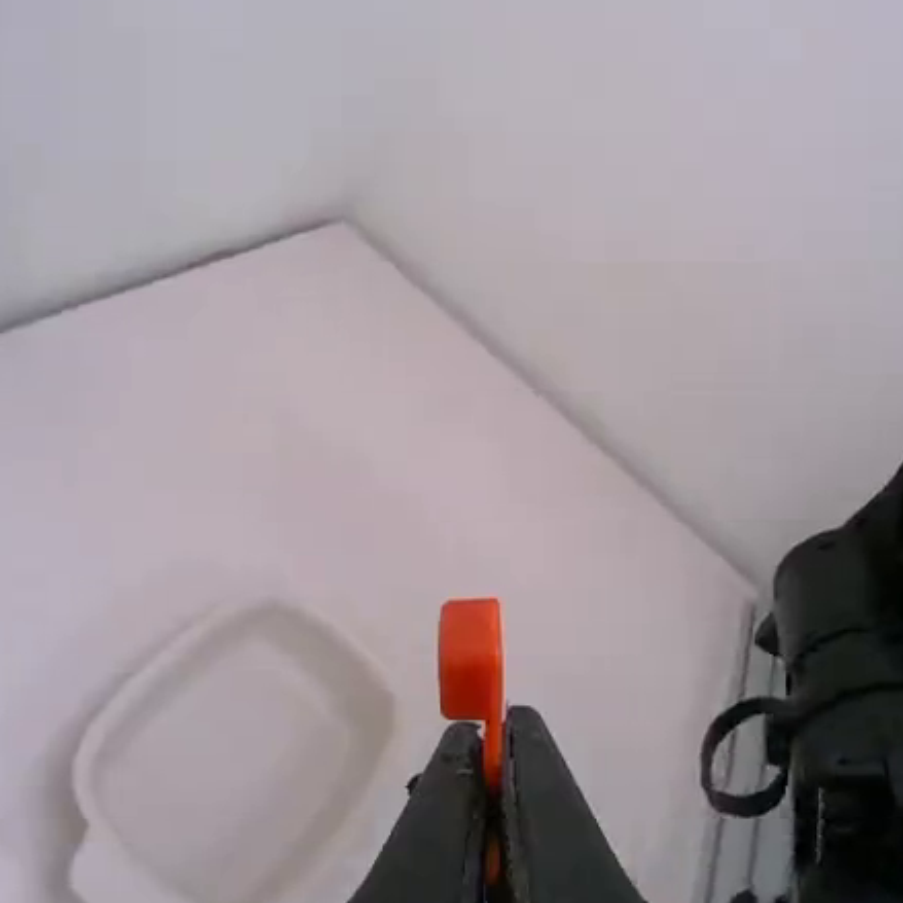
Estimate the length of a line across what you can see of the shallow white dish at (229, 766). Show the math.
True span ≈ 15.0 cm
Edge pixels: (119, 690), (323, 867)
Span in the image = √((323 − 119)² + (867 − 690)²) = 270 px
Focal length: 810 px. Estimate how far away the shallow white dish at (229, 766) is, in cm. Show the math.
Depth = focal length × true span / span in the image = 810 × 15.0 / 270 = 45.0 cm
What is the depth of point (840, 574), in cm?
26.6
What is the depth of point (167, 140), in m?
0.609
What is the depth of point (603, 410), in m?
0.971
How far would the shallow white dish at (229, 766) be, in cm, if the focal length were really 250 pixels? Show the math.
Depth = focal length × true span / span in the image = 250 × 15.0 / 270 = 13.9 cm
